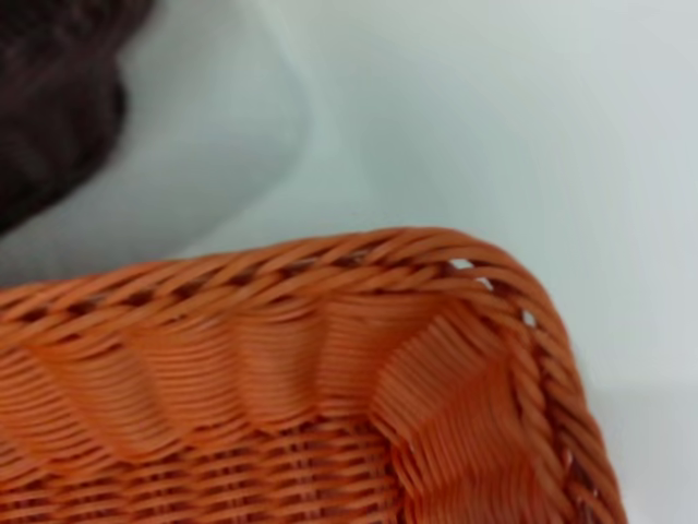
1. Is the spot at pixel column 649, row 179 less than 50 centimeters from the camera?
Yes.
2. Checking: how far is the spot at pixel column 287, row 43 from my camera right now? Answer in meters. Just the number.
0.280
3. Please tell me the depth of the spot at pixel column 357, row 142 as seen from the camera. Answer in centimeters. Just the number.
27.1
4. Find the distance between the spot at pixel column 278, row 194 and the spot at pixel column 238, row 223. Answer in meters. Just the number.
0.020
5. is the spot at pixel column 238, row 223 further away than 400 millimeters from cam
No.
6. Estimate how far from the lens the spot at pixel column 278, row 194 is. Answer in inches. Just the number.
10.5
